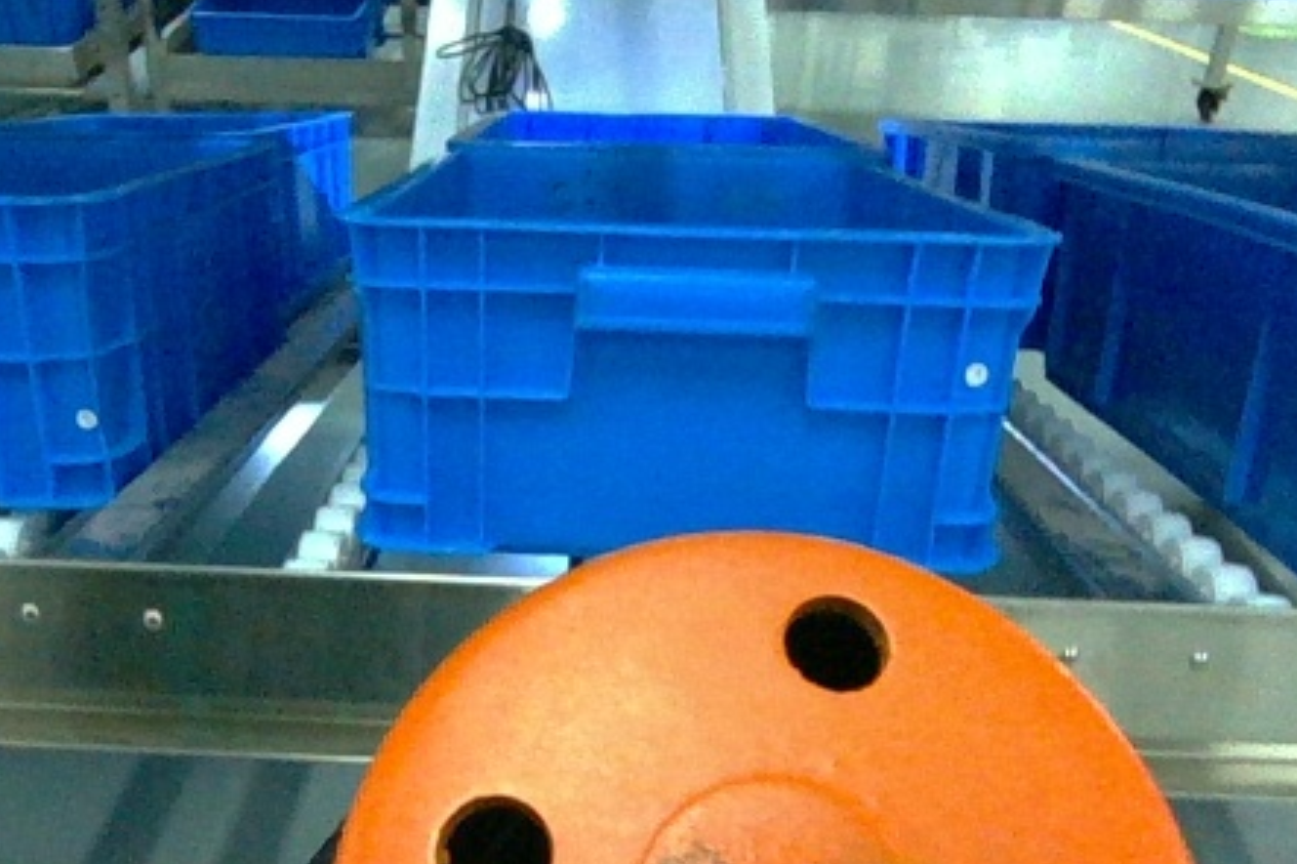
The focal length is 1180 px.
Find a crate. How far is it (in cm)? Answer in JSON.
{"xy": [628, 347], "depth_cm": 52.7}
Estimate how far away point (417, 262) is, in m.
0.515
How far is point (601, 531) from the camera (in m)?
0.569
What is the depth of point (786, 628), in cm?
7.8
